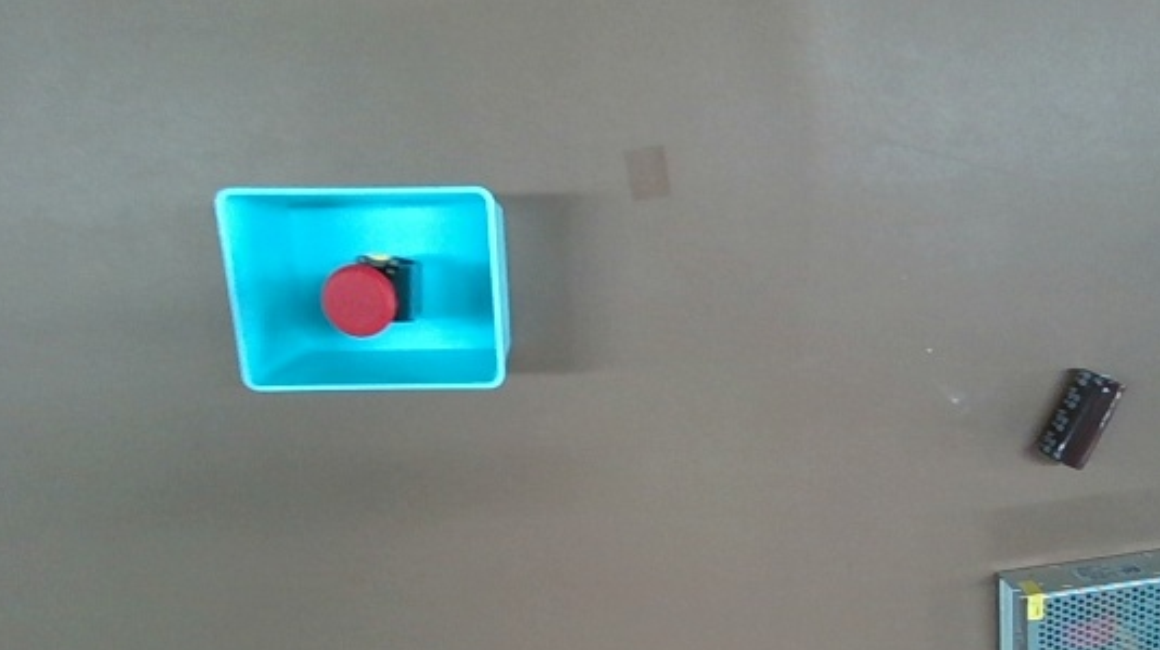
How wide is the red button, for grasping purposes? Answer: 3.8 centimeters
